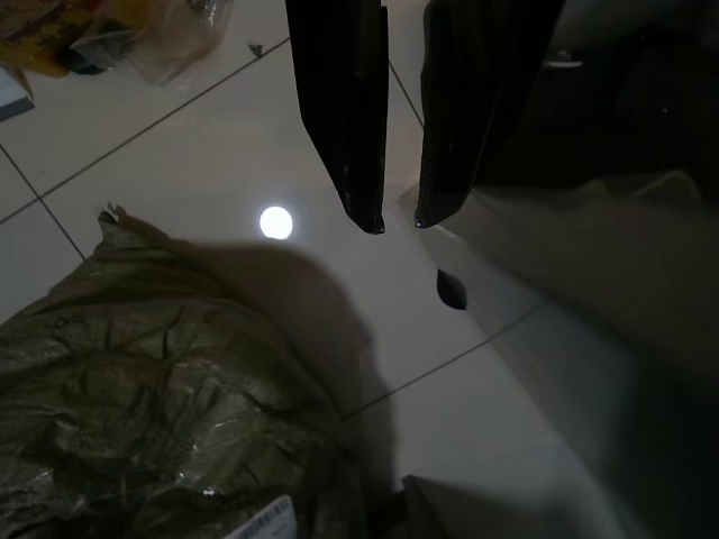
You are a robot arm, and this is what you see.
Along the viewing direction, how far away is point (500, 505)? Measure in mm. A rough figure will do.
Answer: approximately 845 millimeters
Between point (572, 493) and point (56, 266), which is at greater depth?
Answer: point (572, 493)
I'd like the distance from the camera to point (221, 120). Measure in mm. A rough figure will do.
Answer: approximately 661 millimeters
